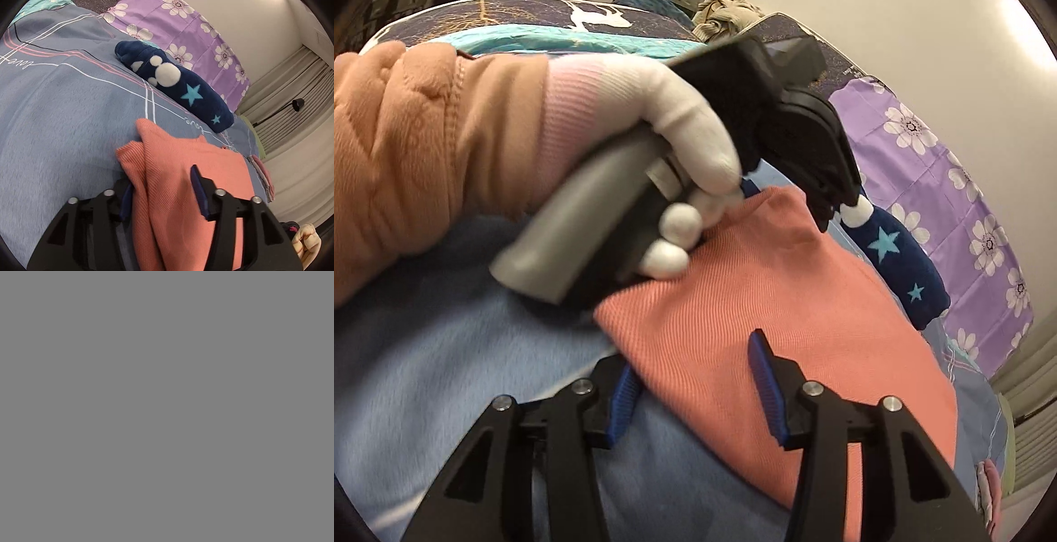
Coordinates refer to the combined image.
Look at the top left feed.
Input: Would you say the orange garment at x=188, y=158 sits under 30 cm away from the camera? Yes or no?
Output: yes
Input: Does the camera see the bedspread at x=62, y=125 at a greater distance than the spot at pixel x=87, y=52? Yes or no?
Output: no
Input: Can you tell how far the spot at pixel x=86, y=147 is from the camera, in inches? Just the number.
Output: 3.5
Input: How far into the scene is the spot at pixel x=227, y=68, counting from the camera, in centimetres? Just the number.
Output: 96.8
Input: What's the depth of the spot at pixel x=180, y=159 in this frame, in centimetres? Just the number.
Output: 13.5
